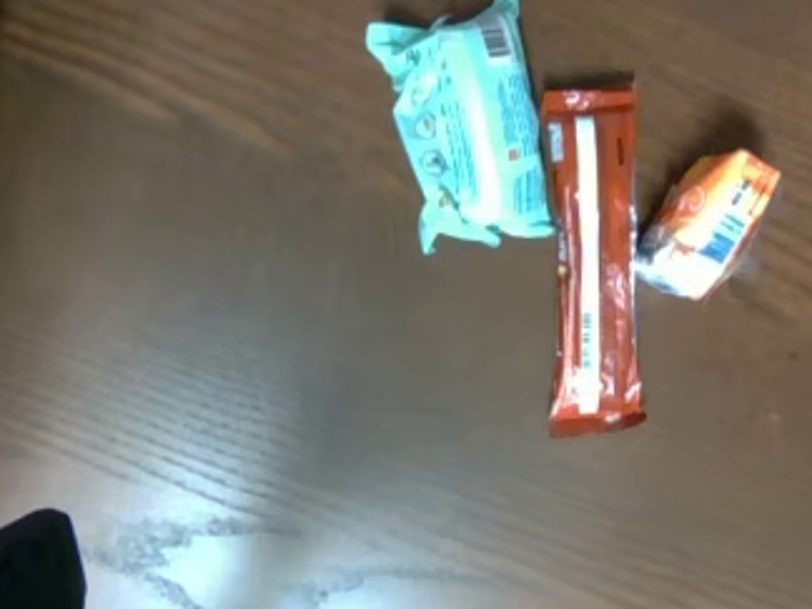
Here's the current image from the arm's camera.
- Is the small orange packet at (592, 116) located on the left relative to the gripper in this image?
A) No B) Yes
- A
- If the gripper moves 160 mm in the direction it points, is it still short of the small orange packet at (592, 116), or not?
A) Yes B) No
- A
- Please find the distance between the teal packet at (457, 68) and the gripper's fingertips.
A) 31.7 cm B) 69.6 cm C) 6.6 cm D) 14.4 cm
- A
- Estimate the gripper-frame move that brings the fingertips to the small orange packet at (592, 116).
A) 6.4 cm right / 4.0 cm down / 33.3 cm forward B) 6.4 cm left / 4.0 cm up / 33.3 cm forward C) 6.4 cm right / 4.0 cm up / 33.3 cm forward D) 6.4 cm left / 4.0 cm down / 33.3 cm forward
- A
